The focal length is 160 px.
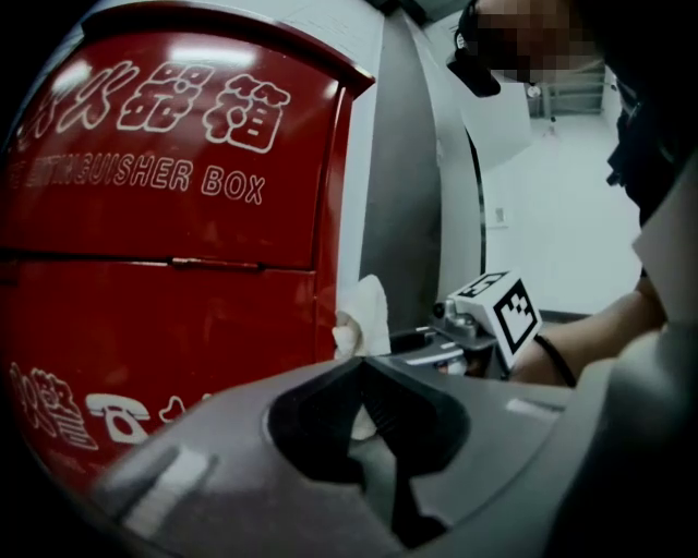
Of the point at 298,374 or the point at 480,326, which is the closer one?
the point at 298,374

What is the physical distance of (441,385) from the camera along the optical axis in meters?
0.061

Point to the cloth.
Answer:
(365, 316)

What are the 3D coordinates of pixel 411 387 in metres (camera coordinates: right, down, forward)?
(0.027, 0.051, 0.064)

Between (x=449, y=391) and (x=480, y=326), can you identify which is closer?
(x=449, y=391)

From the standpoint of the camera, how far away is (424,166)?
0.289 meters

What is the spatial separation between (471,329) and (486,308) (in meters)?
0.027

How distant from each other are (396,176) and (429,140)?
11.0 centimetres

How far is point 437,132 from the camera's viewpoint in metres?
0.261

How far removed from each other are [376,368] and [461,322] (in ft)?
0.324

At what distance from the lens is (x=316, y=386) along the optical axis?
6.8 centimetres

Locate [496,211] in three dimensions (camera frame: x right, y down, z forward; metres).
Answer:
(1.957, -0.884, 1.728)

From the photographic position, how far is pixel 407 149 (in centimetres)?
31.7

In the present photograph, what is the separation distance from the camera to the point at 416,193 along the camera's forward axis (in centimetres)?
30.6

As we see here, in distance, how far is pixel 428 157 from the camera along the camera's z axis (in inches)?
11.07

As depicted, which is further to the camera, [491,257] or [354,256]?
[491,257]

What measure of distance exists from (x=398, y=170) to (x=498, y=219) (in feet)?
7.768

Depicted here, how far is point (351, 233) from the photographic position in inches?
15.57
